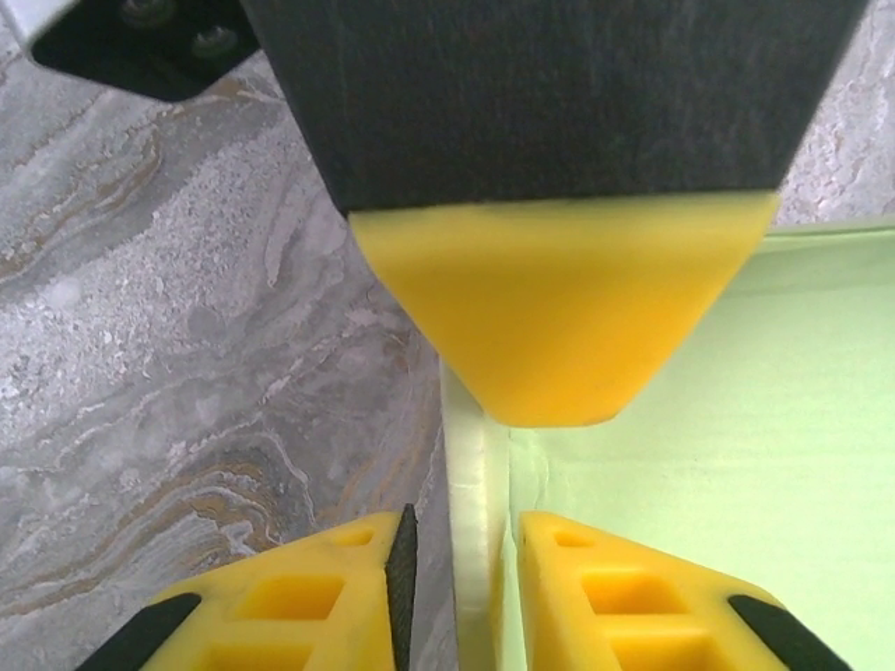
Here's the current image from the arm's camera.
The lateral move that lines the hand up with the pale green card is 6.4 cm to the right.
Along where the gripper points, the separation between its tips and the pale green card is 3.0 cm.
